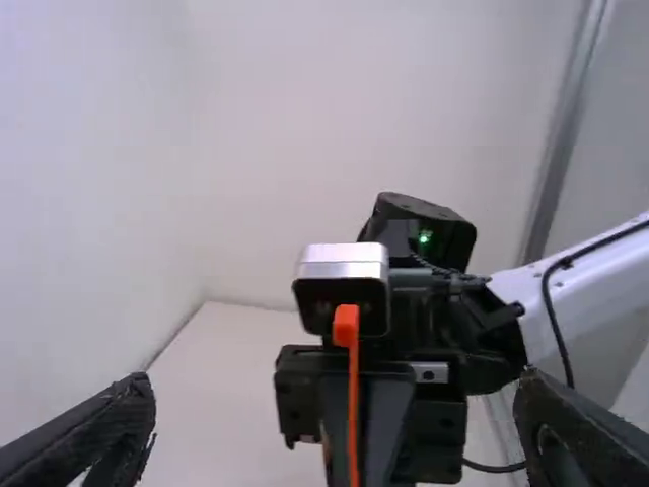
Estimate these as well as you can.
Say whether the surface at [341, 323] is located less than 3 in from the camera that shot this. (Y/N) N
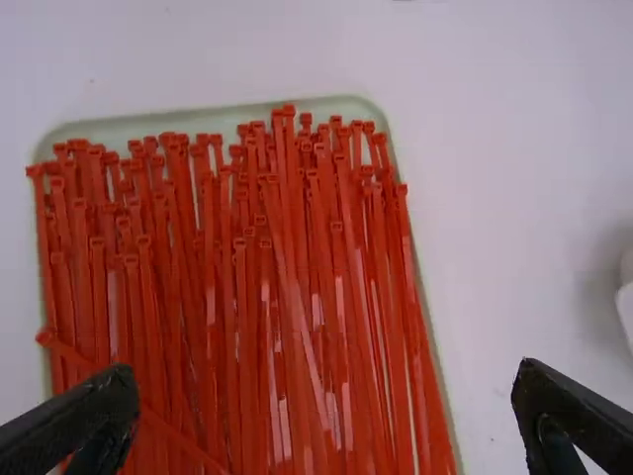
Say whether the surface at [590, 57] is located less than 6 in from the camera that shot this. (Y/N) N
